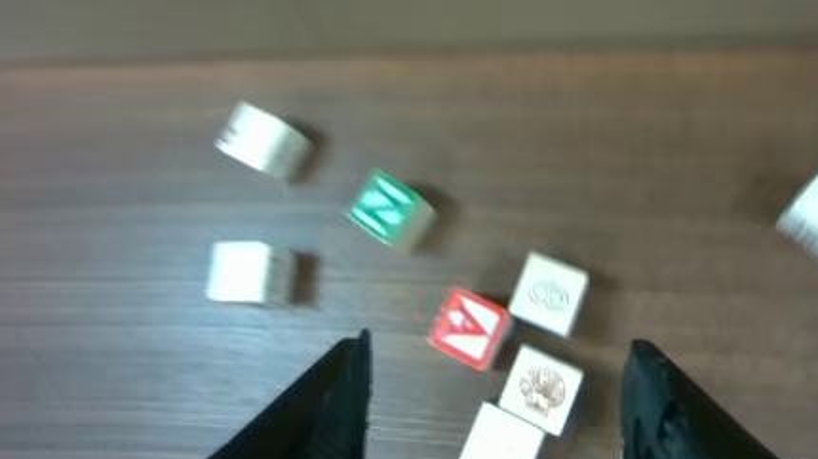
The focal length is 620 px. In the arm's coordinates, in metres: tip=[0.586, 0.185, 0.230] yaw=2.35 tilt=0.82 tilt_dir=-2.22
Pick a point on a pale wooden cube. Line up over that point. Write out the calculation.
Pale wooden cube: pixel (259, 141)
Going straight down, the gripper lands at: (561, 383)
Offset right in the picture ≈ -0.170 m
Offset up in the picture ≈ 0.128 m
Picture right, in the arm's axes = (cos(yaw), sin(yaw)) = (cos(2.35), sin(2.35)) = (-0.703, 0.711)
Picture up, in the arm's axes = (-sin(yaw), cos(yaw)) = (-0.711, -0.703)
Move = offset right × picture right + offset up × picture up = -0.170 × (-0.703, 0.711) + 0.128 × (-0.711, -0.703) = (0.029, -0.211) m
Target = tip + move = (0.586, 0.185) + (0.029, -0.211) = (0.615, -0.026) m
Distance to move = √(0.029² + (-0.211)²) = 0.213 m
Already lined up (within 0.02 m)? 0.213 ≥ 0.02, so no
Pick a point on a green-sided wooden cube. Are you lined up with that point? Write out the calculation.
Green-sided wooden cube: pixel (390, 210)
Going straight down, the gripper lands at: (561, 383)
Offset right in the picture ≈ -0.088 m
Offset up in the picture ≈ 0.084 m
Picture right, in the arm's axes = (cos(yaw), sin(yaw)) = (cos(2.35), sin(2.35)) = (-0.703, 0.711)
Picture up, in the arm's axes = (-sin(yaw), cos(yaw)) = (-0.711, -0.703)
Move = offset right × picture right + offset up × picture up = -0.088 × (-0.703, 0.711) + 0.084 × (-0.711, -0.703) = (0.002, -0.122) m
Target = tip + move = (0.586, 0.185) + (0.002, -0.122) = (0.588, 0.063) m
Distance to move = √(0.002² + (-0.122)²) = 0.122 m
Lined up (within 0.02 m)? 0.122 ≥ 0.02, so no
